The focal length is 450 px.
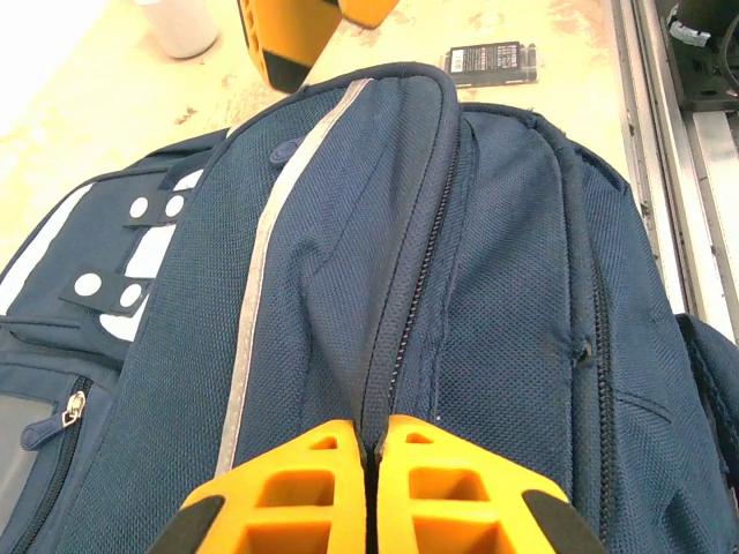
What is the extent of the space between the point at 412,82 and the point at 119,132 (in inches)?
18.91

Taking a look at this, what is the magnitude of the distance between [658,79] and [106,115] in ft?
1.917

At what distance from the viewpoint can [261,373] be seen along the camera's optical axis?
117 mm

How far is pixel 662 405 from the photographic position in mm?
110

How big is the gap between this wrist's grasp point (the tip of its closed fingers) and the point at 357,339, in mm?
22

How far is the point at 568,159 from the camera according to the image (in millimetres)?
137

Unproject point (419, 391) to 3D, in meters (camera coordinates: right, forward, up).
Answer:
(0.012, 0.099, -0.026)

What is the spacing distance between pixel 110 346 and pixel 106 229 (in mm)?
95

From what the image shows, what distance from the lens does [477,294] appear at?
115mm

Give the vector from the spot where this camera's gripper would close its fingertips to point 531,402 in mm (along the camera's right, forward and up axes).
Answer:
(37, 8, 5)

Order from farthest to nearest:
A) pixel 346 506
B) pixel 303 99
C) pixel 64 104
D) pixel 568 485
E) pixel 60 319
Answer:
1. pixel 64 104
2. pixel 60 319
3. pixel 303 99
4. pixel 568 485
5. pixel 346 506

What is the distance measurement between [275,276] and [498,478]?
7.8cm

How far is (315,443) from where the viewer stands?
0.261 feet

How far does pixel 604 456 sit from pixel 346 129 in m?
0.117

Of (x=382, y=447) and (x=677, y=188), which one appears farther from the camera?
(x=677, y=188)

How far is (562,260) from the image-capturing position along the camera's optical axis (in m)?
0.117

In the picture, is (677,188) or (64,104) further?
(64,104)

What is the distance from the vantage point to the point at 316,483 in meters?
0.072

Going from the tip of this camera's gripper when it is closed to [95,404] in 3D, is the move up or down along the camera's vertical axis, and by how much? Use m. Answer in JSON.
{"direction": "down", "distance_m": 0.033}

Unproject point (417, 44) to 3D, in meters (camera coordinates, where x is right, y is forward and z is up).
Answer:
(0.056, 0.480, 0.246)

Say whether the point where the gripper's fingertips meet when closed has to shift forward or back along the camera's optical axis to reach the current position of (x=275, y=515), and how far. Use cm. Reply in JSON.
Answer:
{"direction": "back", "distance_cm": 3.5}

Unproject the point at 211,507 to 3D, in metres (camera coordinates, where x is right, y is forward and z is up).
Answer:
(-0.021, 0.061, -0.032)

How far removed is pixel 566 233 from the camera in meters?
0.123

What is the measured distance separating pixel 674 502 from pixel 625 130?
339 millimetres

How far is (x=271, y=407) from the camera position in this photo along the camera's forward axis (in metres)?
0.114

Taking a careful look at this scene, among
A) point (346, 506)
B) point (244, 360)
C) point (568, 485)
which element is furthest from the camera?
point (244, 360)

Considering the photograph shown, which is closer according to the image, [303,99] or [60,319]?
[303,99]
